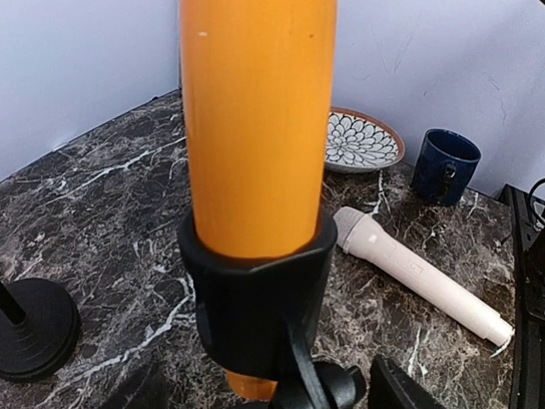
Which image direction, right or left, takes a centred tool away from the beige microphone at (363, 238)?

left

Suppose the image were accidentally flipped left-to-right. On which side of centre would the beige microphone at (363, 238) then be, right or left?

left

